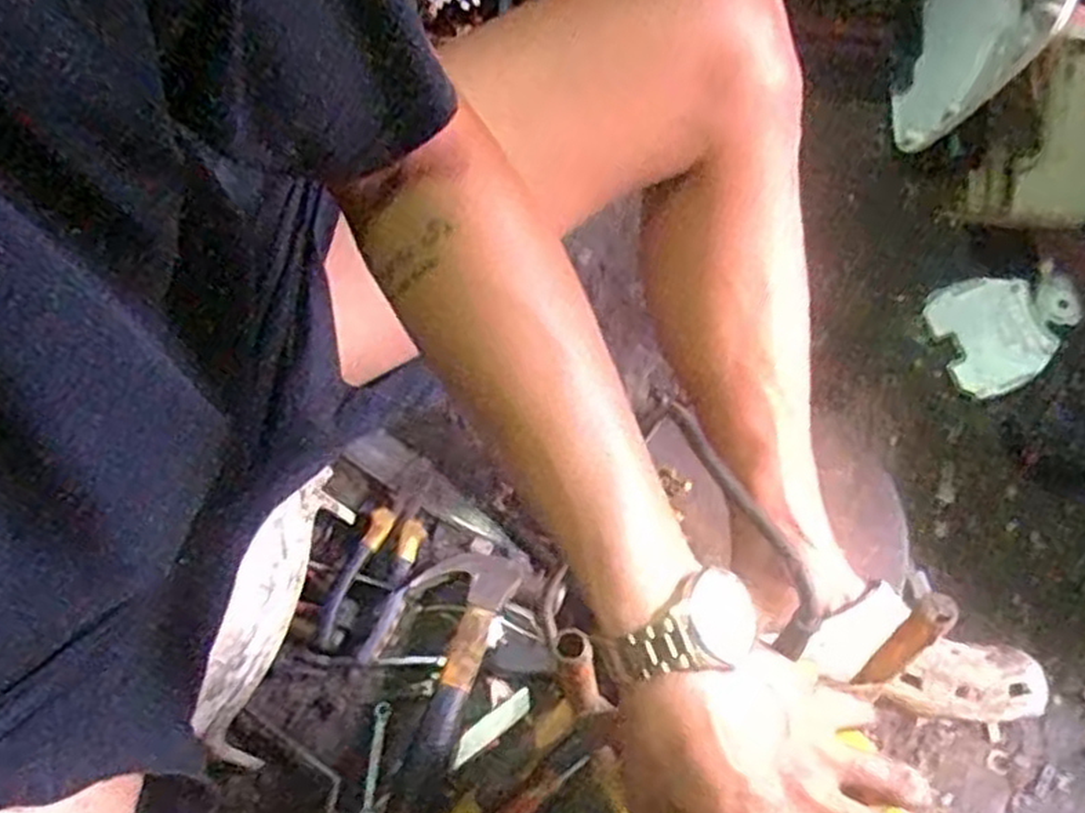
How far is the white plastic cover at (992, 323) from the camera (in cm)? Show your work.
Edge pixels: (946, 368), (1082, 306)
Physical size parallel to the image plane: about 14.5 cm
Apparent size = sqrt((1082 - 946)^2 + (368 - 306)^2) = 149 px
Focal length: about 900 px
Distance from the camera = focal length * physical size / apparent size = 900 * 14.5 / 149 = 87.6 cm
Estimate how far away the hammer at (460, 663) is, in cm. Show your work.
Edge pixels: (492, 555), (396, 796)
Physical size parallel to the image plane: about 22.0 cm
Apparent size = sqrt((492 - 396)^2 + (796 - 555)^2) = 259 px
Distance from the camera = focal length * physical size / apparent size = 900 * 22.0 / 259 = 76.4 cm
